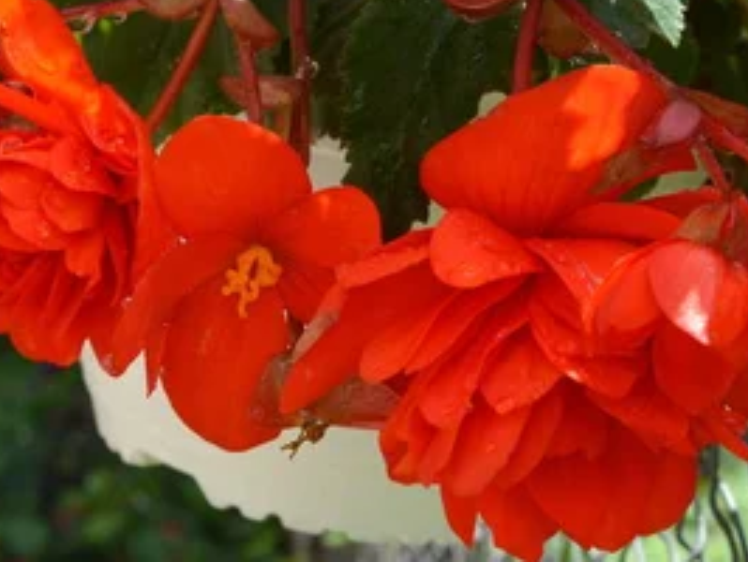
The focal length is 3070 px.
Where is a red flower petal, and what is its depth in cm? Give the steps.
Location: (541, 147)
Endpoints: (437, 200), (662, 91)
Size in the image = sqrt((662 - 437)^2 + (200 - 91)^2) = 250 px
Real size ≈ 7.7 cm
Depth = focal length * real size / size in the image = 3070 * 7.7 / 250 = 94.6 cm
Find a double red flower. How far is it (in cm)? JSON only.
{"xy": [29, 184], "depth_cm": 98.0}
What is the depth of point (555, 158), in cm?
94.4
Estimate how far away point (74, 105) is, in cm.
98.3
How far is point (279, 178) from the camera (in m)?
0.972
